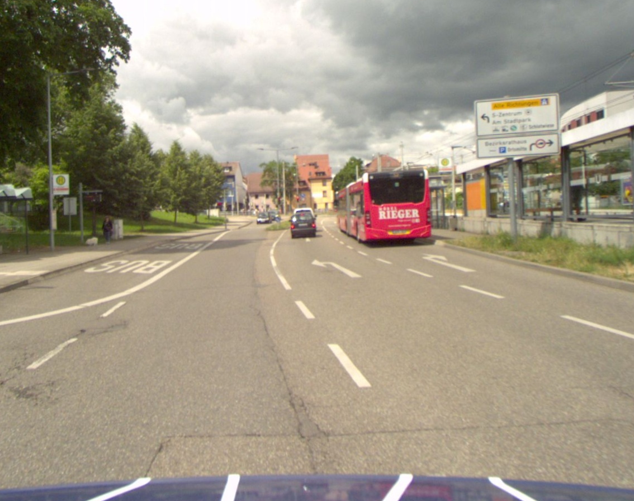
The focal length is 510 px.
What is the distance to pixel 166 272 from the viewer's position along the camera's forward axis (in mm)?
15977

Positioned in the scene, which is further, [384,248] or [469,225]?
[469,225]

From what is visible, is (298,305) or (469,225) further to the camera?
(469,225)

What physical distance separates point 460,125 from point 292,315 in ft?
37.0

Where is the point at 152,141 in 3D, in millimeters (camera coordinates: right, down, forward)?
(-14313, -9278, 41325)

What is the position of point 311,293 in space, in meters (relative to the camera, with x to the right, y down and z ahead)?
(-0.24, 0.94, 11.59)

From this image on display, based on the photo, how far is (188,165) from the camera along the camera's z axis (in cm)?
5057

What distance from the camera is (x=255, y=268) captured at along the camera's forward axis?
17254 millimetres

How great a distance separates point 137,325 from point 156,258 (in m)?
12.9

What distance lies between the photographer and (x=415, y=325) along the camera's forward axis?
8.05 metres

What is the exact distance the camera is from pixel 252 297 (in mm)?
11097

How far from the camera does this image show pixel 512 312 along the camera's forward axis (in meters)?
8.97

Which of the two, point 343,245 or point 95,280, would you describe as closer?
point 95,280

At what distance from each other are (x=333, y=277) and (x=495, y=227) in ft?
39.6

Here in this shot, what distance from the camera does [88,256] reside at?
18870 mm

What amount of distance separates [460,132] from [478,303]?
30.6 ft

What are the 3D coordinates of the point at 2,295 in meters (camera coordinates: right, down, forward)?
(-7.07, 1.02, 10.42)

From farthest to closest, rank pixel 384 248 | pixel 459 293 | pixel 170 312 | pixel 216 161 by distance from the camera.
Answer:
pixel 216 161, pixel 384 248, pixel 459 293, pixel 170 312

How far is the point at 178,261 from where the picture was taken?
766 inches

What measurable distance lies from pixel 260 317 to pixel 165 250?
17386 millimetres

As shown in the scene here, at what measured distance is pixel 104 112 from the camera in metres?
31.6

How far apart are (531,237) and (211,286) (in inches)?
504

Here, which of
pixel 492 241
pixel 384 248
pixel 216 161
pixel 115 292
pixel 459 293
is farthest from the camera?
pixel 216 161
